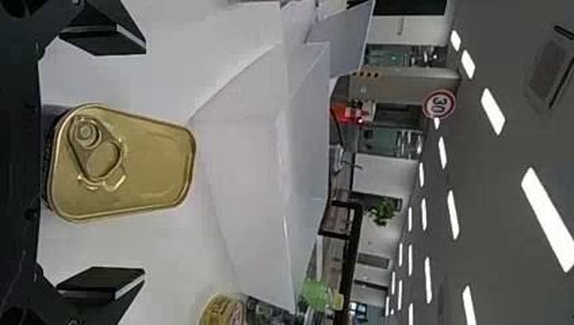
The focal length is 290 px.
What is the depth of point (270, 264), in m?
0.380
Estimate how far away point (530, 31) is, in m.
3.793
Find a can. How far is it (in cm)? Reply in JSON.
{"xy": [125, 164], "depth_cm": 15.8}
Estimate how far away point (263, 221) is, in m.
0.332
